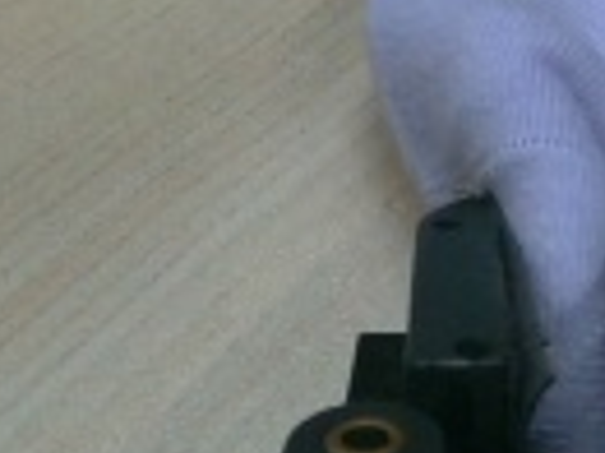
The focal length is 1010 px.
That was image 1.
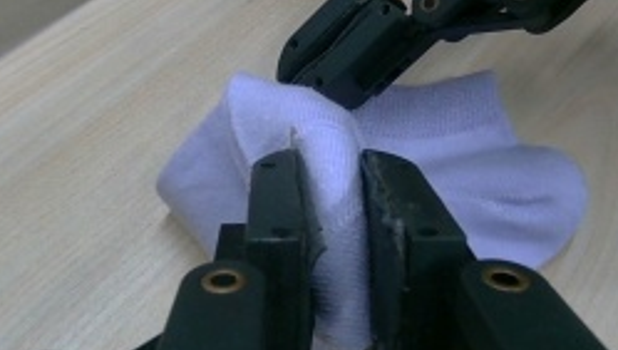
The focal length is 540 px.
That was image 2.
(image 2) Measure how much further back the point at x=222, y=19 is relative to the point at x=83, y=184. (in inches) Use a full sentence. From the viewpoint, the point at x=222, y=19 is farther than the point at x=83, y=184 by approximately 1.6 inches.
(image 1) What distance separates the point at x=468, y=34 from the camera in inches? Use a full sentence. From the lens, the point at x=468, y=34 is about 3.8 inches away.
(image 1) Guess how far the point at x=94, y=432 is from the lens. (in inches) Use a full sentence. From where the picture was taken, the point at x=94, y=432 is about 4.5 inches away.
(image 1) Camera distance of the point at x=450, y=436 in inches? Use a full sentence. The camera sees the point at x=450, y=436 at a depth of 2.7 inches.
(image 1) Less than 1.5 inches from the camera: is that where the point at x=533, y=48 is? No
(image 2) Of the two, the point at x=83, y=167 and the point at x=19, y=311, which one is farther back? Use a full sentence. Of the point at x=83, y=167 and the point at x=19, y=311, the more distant from the viewpoint is the point at x=83, y=167.
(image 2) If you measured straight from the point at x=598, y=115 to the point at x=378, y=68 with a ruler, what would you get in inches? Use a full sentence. The point at x=598, y=115 and the point at x=378, y=68 sit about 4.2 inches from each other.
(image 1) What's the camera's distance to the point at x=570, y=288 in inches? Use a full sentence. From the lens, the point at x=570, y=288 is about 3.2 inches away.
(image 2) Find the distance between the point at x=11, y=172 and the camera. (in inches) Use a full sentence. The image puts the point at x=11, y=172 at a depth of 6.2 inches.
